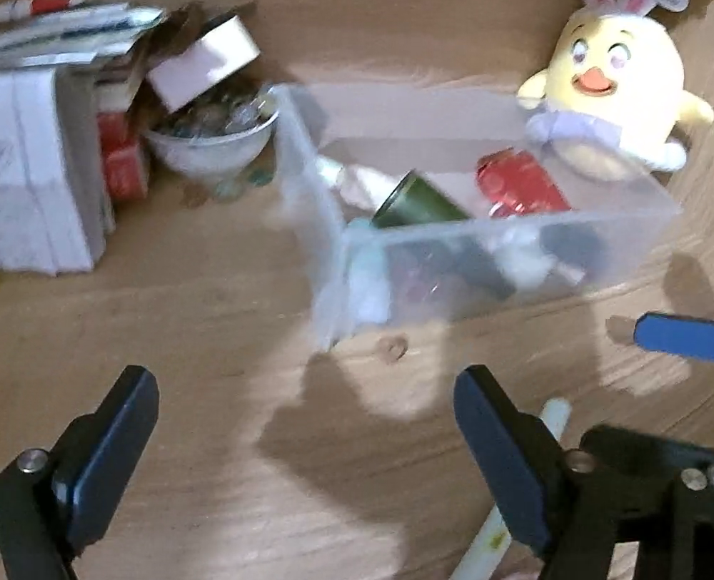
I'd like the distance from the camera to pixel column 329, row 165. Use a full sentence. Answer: From the lens, pixel column 329, row 165 is about 30.6cm away.
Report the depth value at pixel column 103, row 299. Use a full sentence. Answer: The camera sees pixel column 103, row 299 at a depth of 22.8cm.
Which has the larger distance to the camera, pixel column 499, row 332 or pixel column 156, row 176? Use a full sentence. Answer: Comparing pixel column 156, row 176 and pixel column 499, row 332, the more distant object is pixel column 156, row 176.
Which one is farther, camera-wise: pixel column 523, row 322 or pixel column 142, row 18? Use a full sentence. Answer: From the camera's viewpoint, the farther of pixel column 523, row 322 and pixel column 142, row 18 is pixel column 523, row 322.
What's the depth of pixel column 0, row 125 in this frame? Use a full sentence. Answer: In this image, the depth of pixel column 0, row 125 is roughly 15.4cm.
